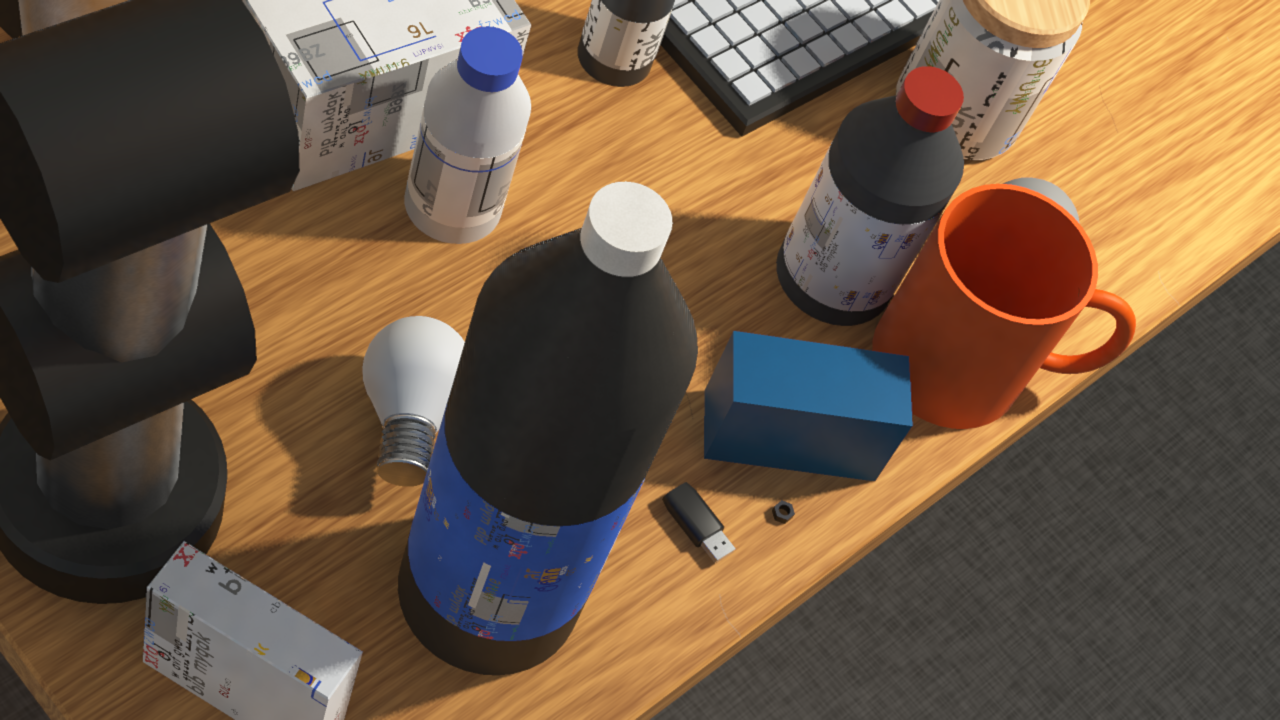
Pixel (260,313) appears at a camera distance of 1.047 m.
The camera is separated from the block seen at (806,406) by 1.020 m.
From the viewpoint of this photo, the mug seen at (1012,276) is 1.112 m away.
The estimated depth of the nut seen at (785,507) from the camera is 1.053 m.
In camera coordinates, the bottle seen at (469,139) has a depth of 1.020 m.
